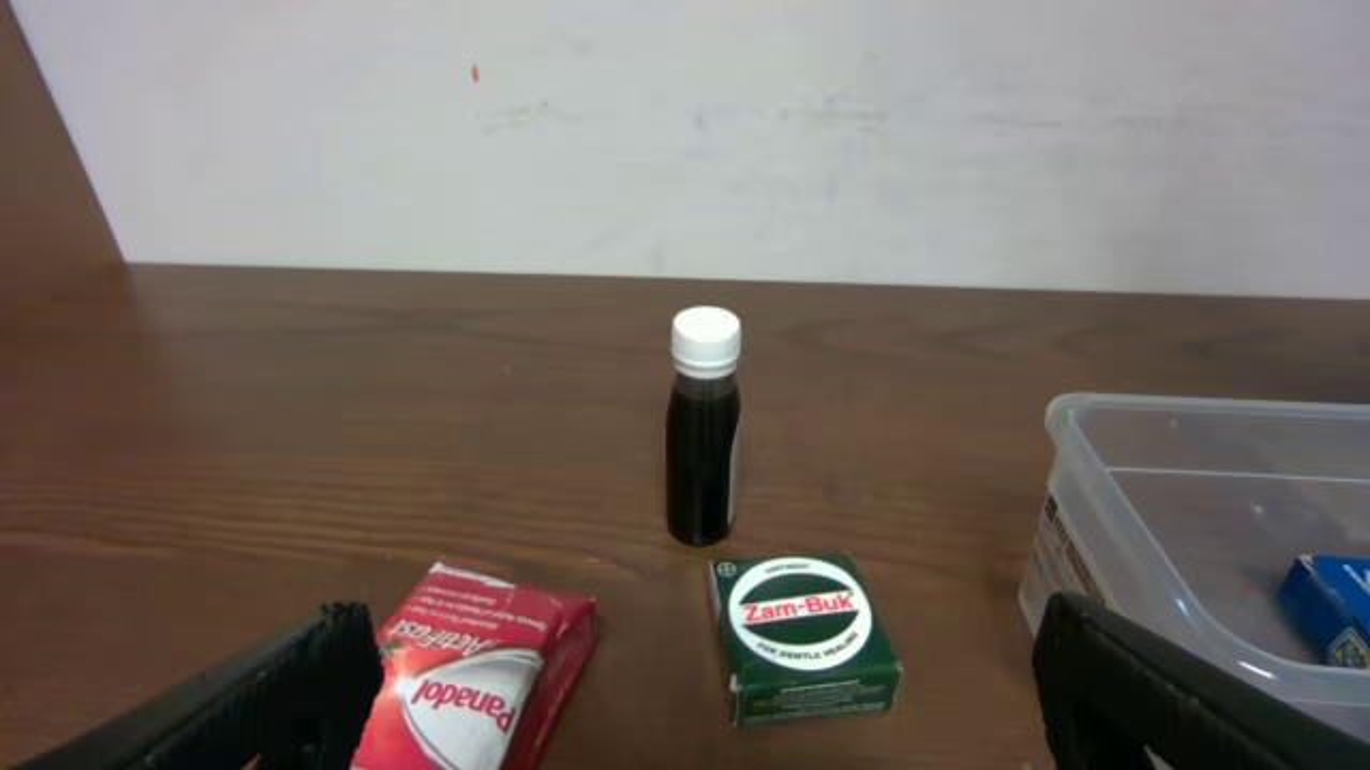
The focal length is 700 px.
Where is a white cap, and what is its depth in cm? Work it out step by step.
Location: (707, 328)
Edges: (706, 306), (706, 377)
Apparent size = 377 - 306 = 71 px
Actual size ~ 3.1 cm
Distance from the camera = focal length * actual size / apparent size = 700 * 3.1 / 71 = 30.6 cm
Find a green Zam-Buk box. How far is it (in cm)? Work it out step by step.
Location: (810, 661)
Edges: (799, 557), (814, 715)
Apparent size = sqrt((814 - 799)**2 + (715 - 557)**2) = 159 px
Actual size ~ 6.2 cm
Distance from the camera = focal length * actual size / apparent size = 700 * 6.2 / 159 = 27.3 cm
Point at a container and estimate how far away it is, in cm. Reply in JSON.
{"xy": [1206, 488], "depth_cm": 28.5}
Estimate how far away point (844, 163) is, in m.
0.559
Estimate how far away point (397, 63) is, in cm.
54.4
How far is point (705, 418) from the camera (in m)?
0.303
